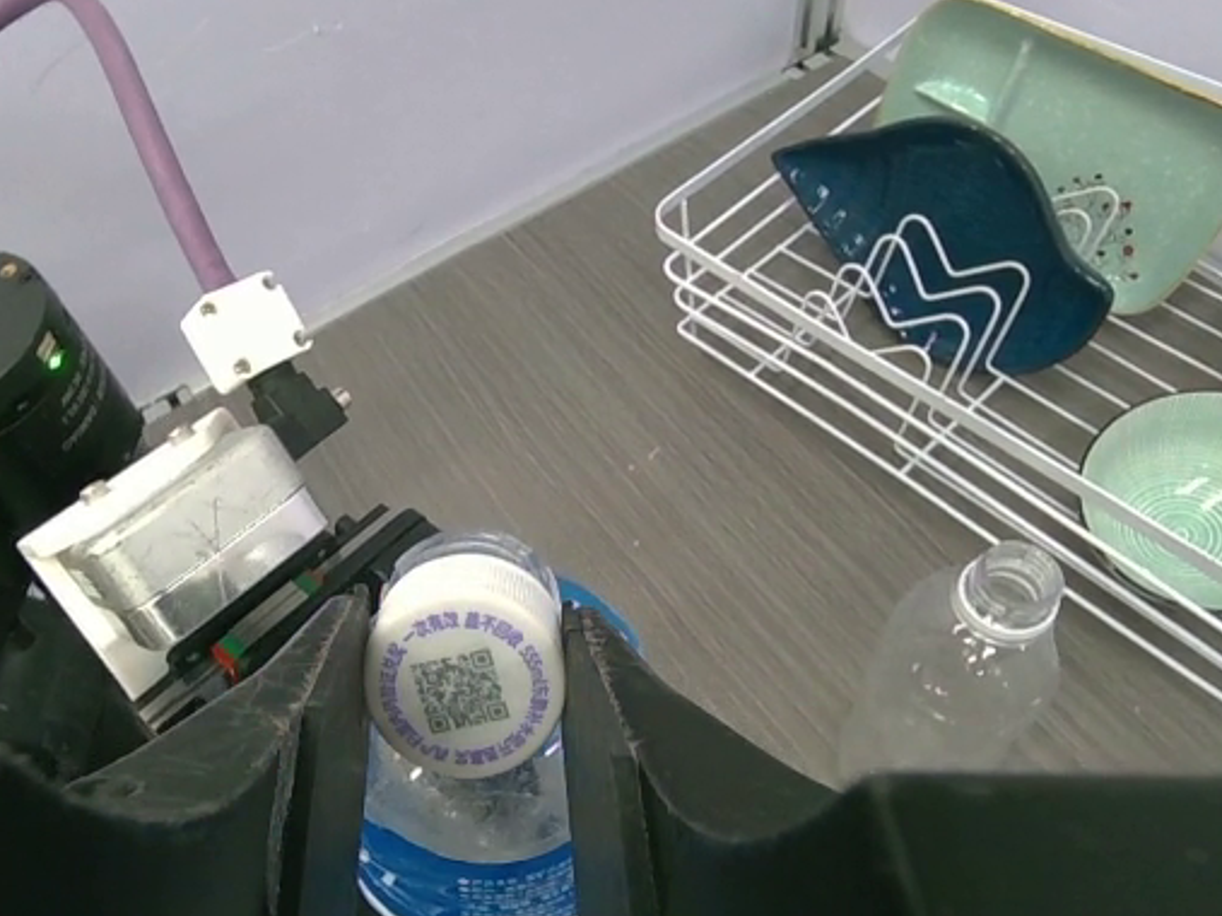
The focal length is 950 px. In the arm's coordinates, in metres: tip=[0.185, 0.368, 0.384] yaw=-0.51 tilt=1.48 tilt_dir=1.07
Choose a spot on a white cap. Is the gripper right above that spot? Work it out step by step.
White cap: at (466, 671)
Going straight down, the gripper lands at: (470, 626)
Error right in the image ≈ 0.002 m
Error up in the image ≈ -0.015 m
Image right, in the arm's axes = (cos(yaw), sin(yaw)) = (cos(-0.51), sin(-0.51)) = (0.873, -0.488)
Image up, in the arm's axes = (-sin(yaw), cos(yaw)) = (0.488, 0.873)
Move = error right · image right + error up · image up = 0.002 · (0.873, -0.488) + (-0.015) · (0.488, 0.873) = (-0.006, -0.014) m
Target = tip + move = (0.185, 0.368) + (-0.006, -0.014) = (0.179, 0.354) m
Distance to move = √((-0.006)² + (-0.014)²) = 0.015 m
Lined up (within 0.02 m)? 0.015 < 0.02, so yes
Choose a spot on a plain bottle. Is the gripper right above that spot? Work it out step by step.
Plain bottle: at (967, 661)
Going straight down, the gripper lands at: (470, 626)
Error right in the image ≈ 0.140 m
Error up in the image ≈ 0.074 m (as if seen from straight overhead; perspective puts the point's pixel below the landing spot)
Image right, in the arm's axes = (cos(yaw), sin(yaw)) = (cos(-0.51), sin(-0.51)) = (0.873, -0.488)
Image up, in the arm's axes = (-sin(yaw), cos(yaw)) = (0.488, 0.873)
Move = error right · image right + error up · image up = 0.140 · (0.873, -0.488) + 0.074 · (0.488, 0.873) = (0.158, -0.004) m
Target = tip + move = (0.185, 0.368) + (0.158, -0.004) = (0.343, 0.364) m
Distance to move = √(0.158² + (-0.004)²) = 0.158 m
Lined up (within 0.02 m)? 0.158 ≥ 0.02, so no
